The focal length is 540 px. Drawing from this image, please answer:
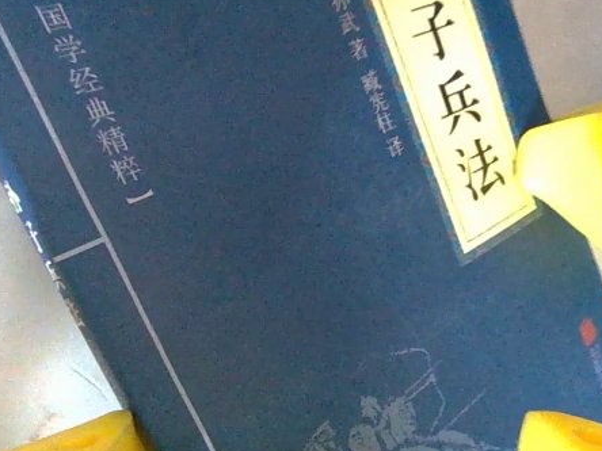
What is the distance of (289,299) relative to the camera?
0.103 m

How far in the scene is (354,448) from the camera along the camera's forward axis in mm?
109

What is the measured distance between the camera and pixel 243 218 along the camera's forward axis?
99 mm

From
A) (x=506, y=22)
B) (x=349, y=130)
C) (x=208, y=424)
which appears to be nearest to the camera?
(x=208, y=424)

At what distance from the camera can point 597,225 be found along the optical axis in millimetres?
117

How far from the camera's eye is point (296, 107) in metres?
0.107

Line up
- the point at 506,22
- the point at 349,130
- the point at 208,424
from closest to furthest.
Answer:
1. the point at 208,424
2. the point at 349,130
3. the point at 506,22

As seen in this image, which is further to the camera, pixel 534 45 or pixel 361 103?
pixel 534 45

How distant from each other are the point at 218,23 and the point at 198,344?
0.058 m

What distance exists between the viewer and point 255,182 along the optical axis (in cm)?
10.1

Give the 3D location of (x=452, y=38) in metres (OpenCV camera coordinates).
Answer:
(0.037, -0.046, 0.130)

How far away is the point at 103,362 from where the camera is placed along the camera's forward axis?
8.6 cm

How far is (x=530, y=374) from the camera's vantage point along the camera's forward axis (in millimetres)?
137

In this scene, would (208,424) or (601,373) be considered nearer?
(208,424)

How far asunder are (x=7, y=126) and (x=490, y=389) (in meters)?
0.117

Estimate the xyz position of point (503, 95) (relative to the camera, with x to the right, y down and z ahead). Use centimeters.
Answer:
(5.3, -3.4, 13.8)

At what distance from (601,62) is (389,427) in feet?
0.455

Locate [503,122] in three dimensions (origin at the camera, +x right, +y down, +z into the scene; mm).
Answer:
(53, -27, 137)

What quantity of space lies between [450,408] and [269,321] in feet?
0.174

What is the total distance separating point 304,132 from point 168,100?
2.8 centimetres

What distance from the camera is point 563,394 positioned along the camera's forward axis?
142 mm

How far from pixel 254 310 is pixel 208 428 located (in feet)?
0.072

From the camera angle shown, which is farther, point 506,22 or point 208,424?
point 506,22
